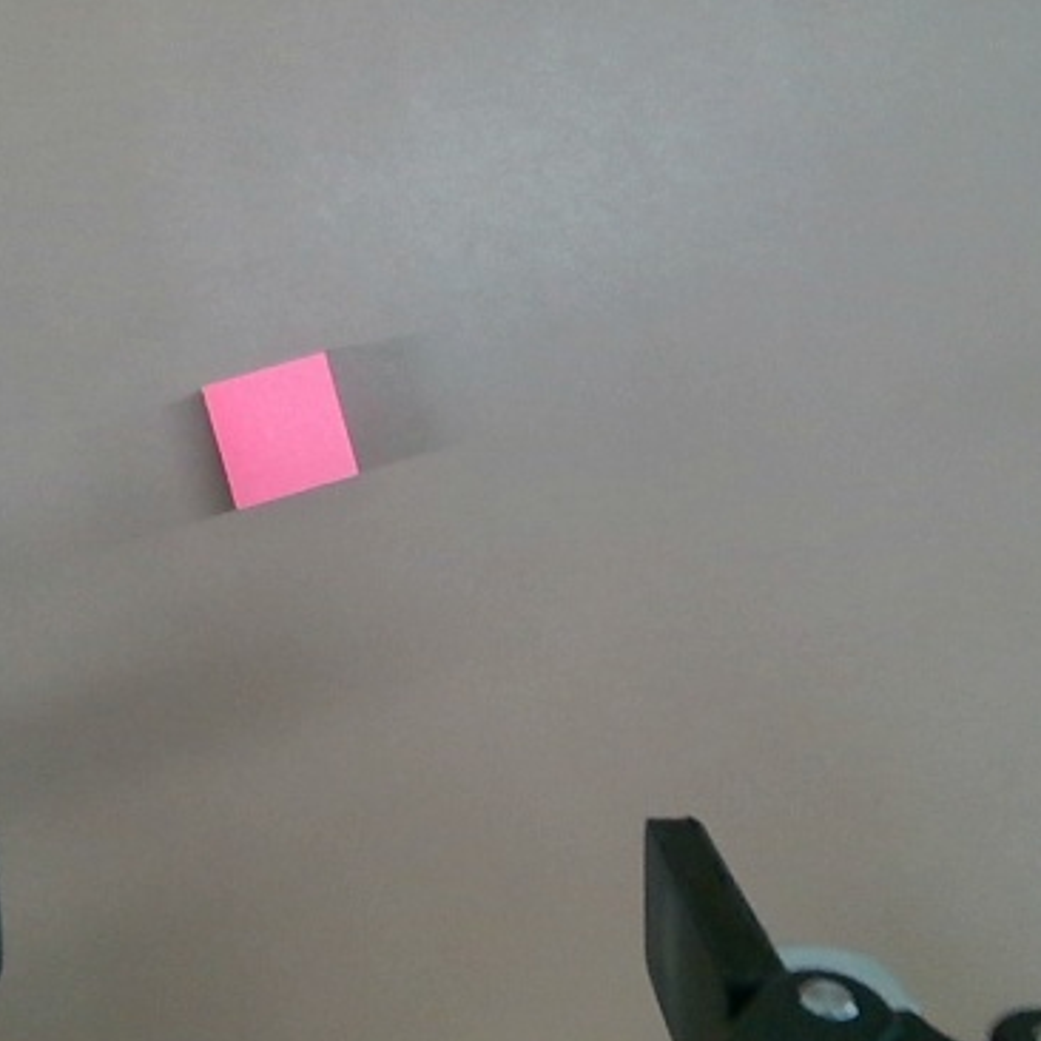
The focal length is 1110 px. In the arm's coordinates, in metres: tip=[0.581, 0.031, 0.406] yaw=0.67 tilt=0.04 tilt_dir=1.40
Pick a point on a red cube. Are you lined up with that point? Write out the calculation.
Red cube: at (277, 433)
Going straight down, the gripper lands at: (349, 477)
Error right in the image ≈ -0.032 m
Error up in the image ≈ 0.029 m
Image right, in the arm's axes = (cos(yaw), sin(yaw)) = (cos(0.67), sin(0.67)) = (0.784, 0.621)
Image up, in the arm's axes = (-sin(yaw), cos(yaw)) = (-0.621, 0.784)
Move = error right × image right + error up × image up = -0.032 × (0.784, 0.621) + 0.029 × (-0.621, 0.784) = (-0.043, 0.003) m
Goal = tip + move = (0.581, 0.031) + (-0.043, 0.003) = (0.538, 0.034) m
Length of the move = √((-0.043)² + 0.003²) = 0.043 m
Lined up (within 0.02 m)? 0.043 ≥ 0.02, so no
